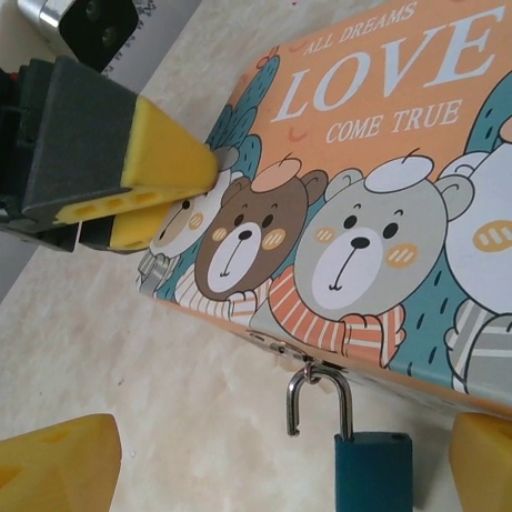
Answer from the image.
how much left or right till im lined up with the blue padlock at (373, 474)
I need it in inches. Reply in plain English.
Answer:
1 in right to line up with the blue padlock at (373, 474).
